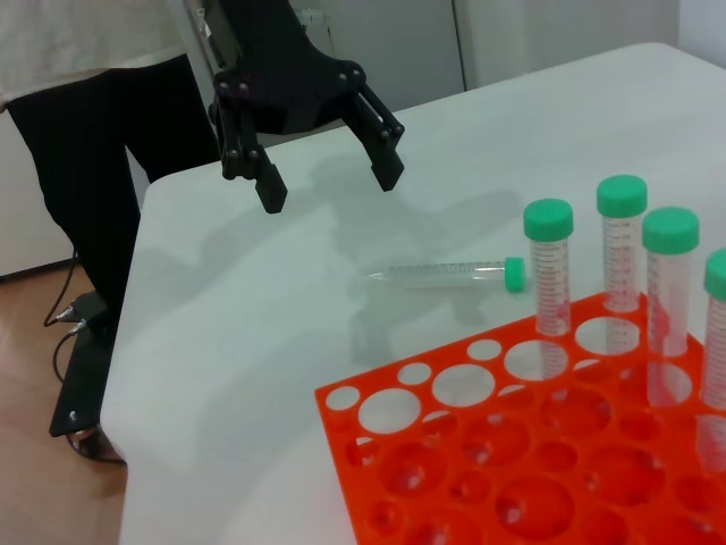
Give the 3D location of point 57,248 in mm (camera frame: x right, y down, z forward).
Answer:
(-931, -78, 2060)

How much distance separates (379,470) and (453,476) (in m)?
0.033

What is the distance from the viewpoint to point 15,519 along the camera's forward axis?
4.208ft

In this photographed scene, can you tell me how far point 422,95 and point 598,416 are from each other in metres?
1.778

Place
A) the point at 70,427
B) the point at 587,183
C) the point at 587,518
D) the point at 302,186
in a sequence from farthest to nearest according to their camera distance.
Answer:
1. the point at 70,427
2. the point at 302,186
3. the point at 587,183
4. the point at 587,518

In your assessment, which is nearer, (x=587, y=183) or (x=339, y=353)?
(x=339, y=353)

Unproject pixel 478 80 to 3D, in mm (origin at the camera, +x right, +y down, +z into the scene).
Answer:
(284, -514, 1826)

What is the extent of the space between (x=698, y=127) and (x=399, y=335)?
354 millimetres

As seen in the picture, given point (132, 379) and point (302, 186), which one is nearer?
point (132, 379)

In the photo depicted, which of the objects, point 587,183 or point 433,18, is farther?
point 433,18

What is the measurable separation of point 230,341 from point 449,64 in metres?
1.605

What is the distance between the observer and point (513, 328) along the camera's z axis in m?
0.342

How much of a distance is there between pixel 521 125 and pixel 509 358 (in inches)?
14.91

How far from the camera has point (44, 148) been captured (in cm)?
118.4

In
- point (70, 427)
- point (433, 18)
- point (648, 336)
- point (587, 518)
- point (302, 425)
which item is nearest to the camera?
point (587, 518)

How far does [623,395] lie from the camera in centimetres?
30.3

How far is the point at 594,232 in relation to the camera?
51.5 cm

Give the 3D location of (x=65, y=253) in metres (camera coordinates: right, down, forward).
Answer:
(-0.910, -0.062, 2.065)

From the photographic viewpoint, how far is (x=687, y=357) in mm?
302

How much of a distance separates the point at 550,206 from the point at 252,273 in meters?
0.321

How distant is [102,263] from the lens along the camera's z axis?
1342 millimetres

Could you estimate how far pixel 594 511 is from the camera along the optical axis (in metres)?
0.267

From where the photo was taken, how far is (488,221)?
55.8cm
